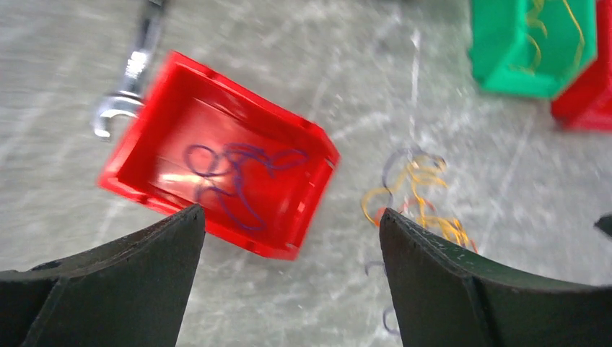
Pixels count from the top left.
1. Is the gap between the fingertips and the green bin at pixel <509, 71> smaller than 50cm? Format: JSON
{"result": true}
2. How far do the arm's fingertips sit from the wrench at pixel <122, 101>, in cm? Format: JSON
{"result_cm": 24.7}
